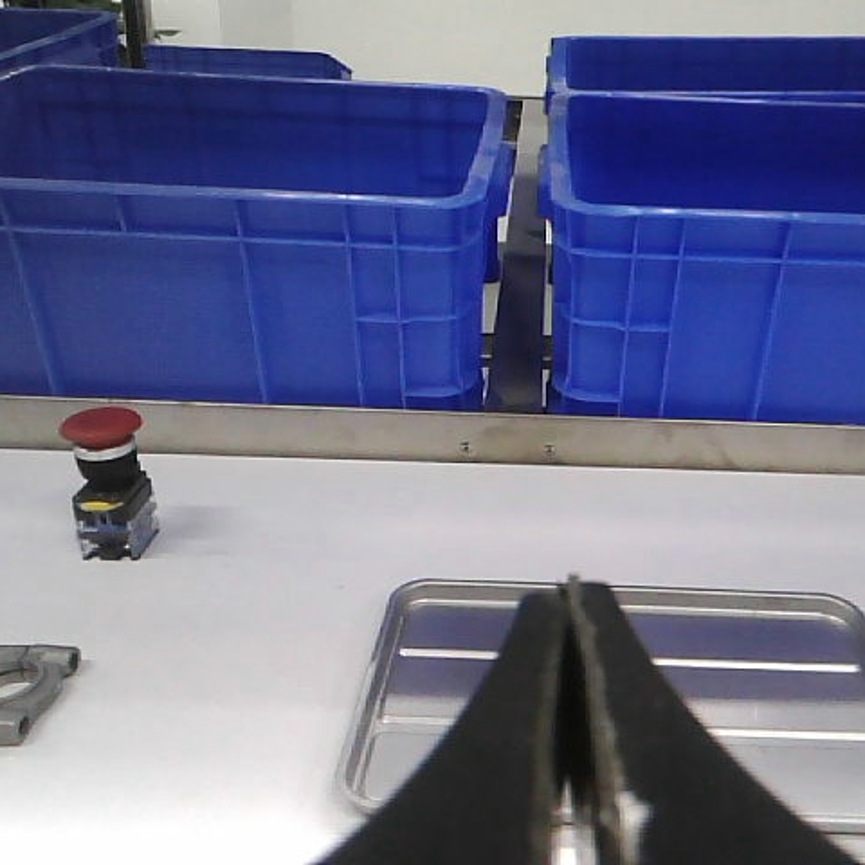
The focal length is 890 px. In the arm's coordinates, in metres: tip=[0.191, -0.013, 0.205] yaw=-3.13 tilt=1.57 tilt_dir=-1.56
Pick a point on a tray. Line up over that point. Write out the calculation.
Tray: at (786, 676)
Where the gripper would land: below the image
Gap right in the image ≈ 0.112 m
Gap up in the image ≈ 0.249 m
Image right, in the arm's axes = (cos(yaw), sin(yaw)) = (cos(-3.13), sin(-3.13)) = (-1.000, -0.012)
Image up, in the arm's axes = (-sin(yaw), cos(yaw)) = (0.012, -1.000)
Move = gap right × image right + gap up × image up = 0.112 × (-1.000, -0.012) + 0.249 × (0.012, -1.000) = (-0.109, -0.250) m
New position = tip + move = (0.191, -0.013) + (-0.109, -0.250) = (0.082, -0.263) m
Distance to move = √((-0.109)² + (-0.250)²) = 0.273 m
Lined up before the move (within 0.02 m)? 0.273 ≥ 0.02, so no
